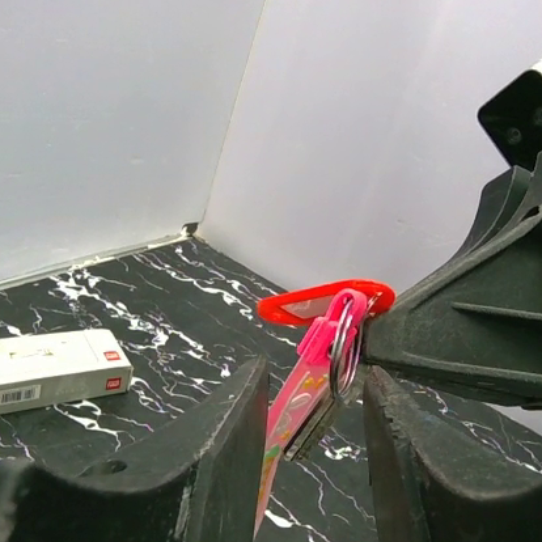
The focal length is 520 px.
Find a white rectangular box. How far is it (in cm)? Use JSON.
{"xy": [42, 369], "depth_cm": 39.9}
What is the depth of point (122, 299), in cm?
58.1
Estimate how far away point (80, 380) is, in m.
0.418
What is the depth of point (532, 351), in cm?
17.7
